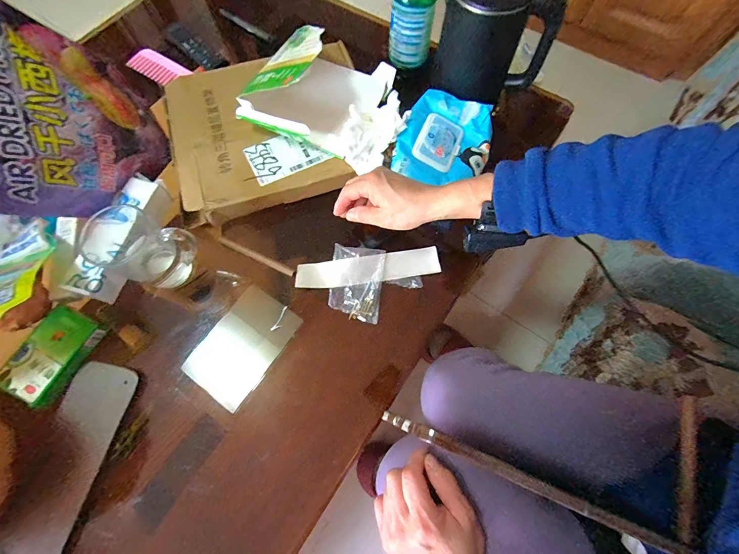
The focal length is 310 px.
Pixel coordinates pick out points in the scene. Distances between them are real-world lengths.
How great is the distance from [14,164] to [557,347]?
91.1 cm

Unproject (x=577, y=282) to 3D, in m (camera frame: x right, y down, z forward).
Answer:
(0.560, 0.014, 0.843)

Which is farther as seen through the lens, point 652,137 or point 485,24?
point 485,24

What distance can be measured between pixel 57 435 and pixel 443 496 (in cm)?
47.8

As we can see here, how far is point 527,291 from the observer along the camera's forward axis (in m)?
0.90

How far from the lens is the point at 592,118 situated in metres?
1.68

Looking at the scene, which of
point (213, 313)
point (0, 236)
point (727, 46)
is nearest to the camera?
point (0, 236)

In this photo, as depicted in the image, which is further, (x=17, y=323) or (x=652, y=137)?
(x=17, y=323)

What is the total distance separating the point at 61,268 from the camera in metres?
0.44

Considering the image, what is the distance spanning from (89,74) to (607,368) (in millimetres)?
906

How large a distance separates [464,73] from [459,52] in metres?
0.04

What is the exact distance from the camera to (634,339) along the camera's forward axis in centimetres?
50.7

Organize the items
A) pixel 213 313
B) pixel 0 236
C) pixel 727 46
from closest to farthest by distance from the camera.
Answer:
pixel 0 236, pixel 213 313, pixel 727 46

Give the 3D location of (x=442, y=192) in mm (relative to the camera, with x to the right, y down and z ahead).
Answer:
(83, -96, 357)

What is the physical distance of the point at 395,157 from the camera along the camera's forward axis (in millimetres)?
469

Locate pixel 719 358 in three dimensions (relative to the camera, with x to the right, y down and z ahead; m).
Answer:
(0.521, 0.121, 0.467)

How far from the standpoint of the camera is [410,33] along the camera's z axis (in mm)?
505

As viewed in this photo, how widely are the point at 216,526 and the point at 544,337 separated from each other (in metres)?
0.86

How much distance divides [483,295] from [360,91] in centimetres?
64.2

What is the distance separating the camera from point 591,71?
1.44 meters

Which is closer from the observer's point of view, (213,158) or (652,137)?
(652,137)

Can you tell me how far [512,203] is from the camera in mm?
331

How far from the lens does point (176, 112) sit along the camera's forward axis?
1.692ft
